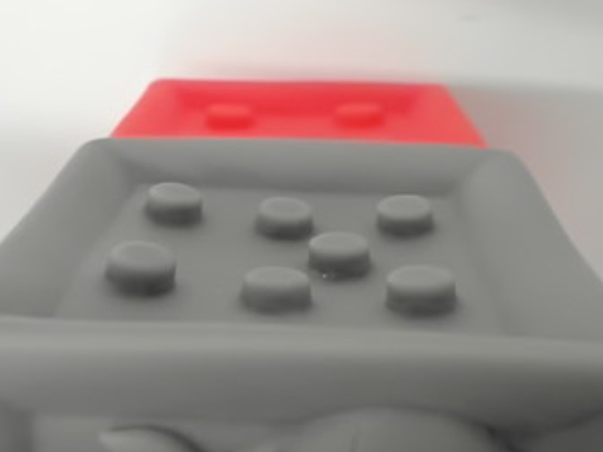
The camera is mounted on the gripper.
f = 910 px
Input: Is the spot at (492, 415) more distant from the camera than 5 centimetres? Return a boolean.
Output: true
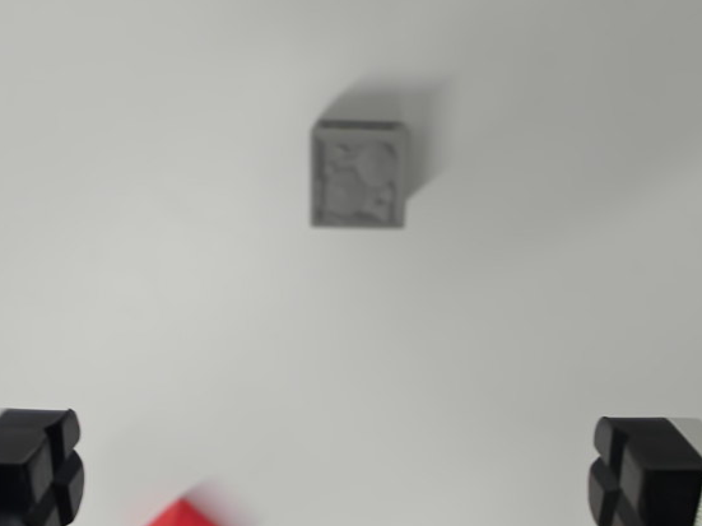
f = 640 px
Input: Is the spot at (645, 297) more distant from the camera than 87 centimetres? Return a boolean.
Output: false
